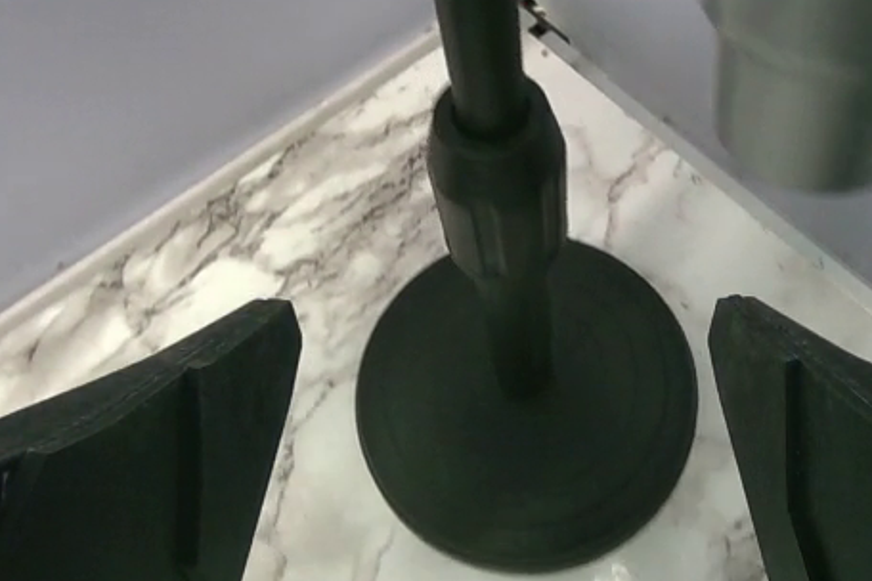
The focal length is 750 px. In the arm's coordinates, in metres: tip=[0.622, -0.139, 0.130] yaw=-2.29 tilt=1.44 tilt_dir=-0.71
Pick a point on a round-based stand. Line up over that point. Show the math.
Round-based stand: at (534, 484)
Spot straight below the gripper: (530, 450)
Gap right in the picture: about 0.001 m
Gap up in the picture: about -0.010 m
Picture right, in the arm's axes = (cos(yaw), sin(yaw)) = (cos(-2.29), sin(-2.29)) = (-0.659, -0.752)
Picture up, in the arm's axes = (-sin(yaw), cos(yaw)) = (0.752, -0.659)
Move = gap right * picture right + gap up * picture up = 0.001 * (-0.659, -0.752) + (-0.010) * (0.752, -0.659) = (-0.008, 0.006) m
Goal = tip + move = (0.622, -0.139) + (-0.008, 0.006) = (0.614, -0.133) m
Distance to move = sqrt((-0.008)^2 + 0.006^2) = 0.010 m
Lined up already (within 0.02 m)? 0.010 < 0.02, so yes
